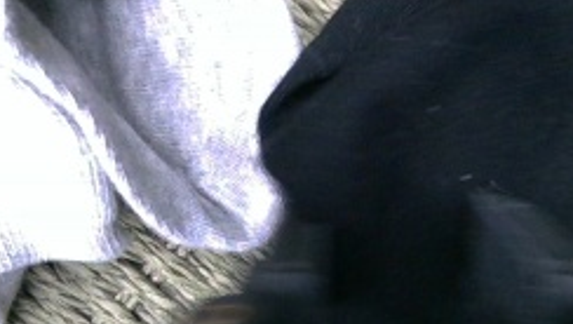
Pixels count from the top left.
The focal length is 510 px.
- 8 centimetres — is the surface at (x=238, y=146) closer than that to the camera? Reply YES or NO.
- NO
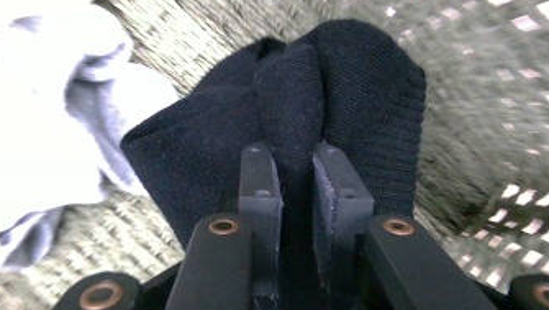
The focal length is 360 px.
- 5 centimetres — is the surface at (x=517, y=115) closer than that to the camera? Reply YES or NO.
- NO
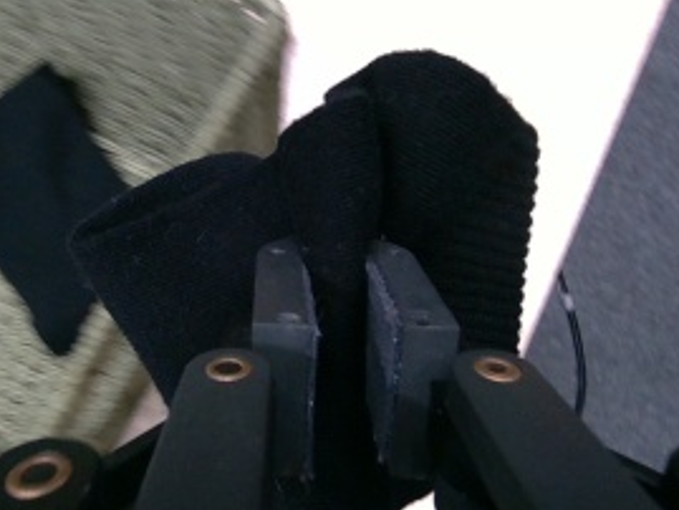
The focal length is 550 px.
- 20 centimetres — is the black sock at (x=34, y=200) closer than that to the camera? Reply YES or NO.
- NO
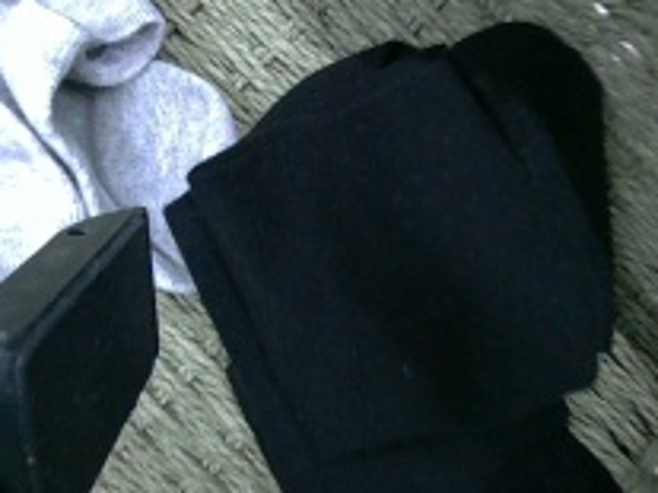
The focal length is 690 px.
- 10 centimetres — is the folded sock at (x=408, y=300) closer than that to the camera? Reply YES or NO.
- NO
